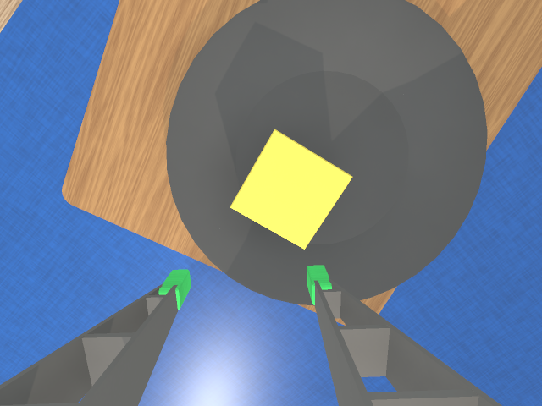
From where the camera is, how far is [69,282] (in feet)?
0.814

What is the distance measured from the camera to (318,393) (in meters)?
0.272

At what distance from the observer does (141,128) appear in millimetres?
215

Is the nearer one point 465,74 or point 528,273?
point 465,74

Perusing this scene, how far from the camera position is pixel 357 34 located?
187 millimetres

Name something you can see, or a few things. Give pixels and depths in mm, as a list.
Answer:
- block [290, 189]: 166 mm
- plate [346, 111]: 206 mm

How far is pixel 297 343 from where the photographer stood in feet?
0.850

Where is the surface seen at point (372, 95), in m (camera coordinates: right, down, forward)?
(0.073, -0.078, 0.203)

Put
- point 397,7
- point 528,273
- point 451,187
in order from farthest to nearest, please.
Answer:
point 528,273
point 451,187
point 397,7

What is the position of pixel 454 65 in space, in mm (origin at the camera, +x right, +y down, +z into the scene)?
(123, -92, 187)

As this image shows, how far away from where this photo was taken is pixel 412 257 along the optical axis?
22.1 cm

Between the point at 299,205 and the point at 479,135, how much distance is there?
5.58 inches

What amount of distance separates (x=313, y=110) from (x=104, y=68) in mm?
156

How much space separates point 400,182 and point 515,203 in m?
0.098

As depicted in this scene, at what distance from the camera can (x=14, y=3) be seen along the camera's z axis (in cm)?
47.8

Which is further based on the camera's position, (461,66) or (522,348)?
(522,348)

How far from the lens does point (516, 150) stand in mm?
215

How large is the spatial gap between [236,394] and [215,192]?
0.671 ft
